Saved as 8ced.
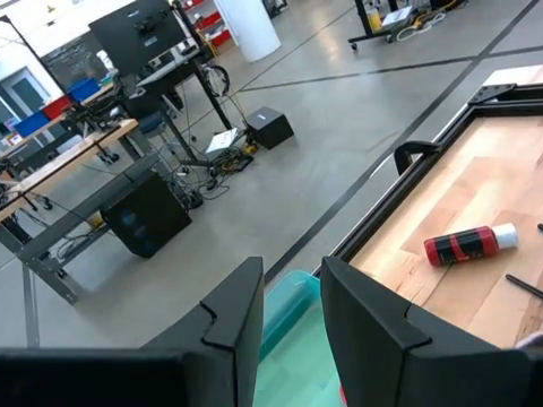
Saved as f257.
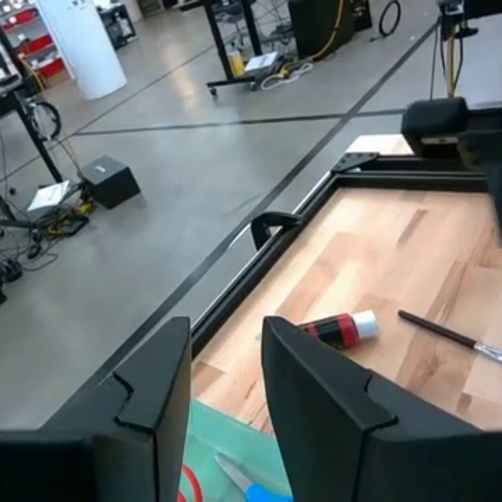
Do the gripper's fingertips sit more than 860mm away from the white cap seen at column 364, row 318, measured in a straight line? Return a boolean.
False
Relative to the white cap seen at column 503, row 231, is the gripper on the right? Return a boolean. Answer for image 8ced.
False
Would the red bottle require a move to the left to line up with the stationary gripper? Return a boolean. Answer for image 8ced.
True
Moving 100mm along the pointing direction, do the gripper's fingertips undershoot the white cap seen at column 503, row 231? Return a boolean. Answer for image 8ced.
True
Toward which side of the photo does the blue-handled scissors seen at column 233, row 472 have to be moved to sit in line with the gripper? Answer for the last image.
Left
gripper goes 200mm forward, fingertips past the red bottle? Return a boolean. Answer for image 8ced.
False
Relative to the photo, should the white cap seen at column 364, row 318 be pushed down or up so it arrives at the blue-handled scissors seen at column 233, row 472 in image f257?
Down
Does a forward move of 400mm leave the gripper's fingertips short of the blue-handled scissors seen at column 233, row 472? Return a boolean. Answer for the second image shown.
False
